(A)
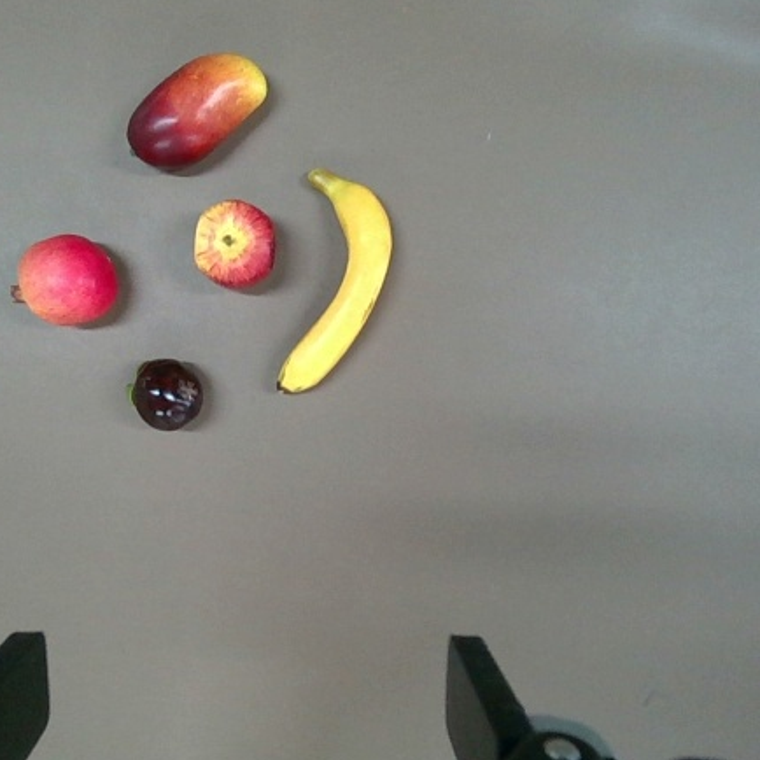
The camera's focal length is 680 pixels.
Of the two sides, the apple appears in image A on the left.
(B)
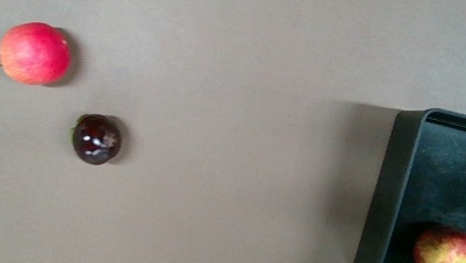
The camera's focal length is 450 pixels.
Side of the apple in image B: right.
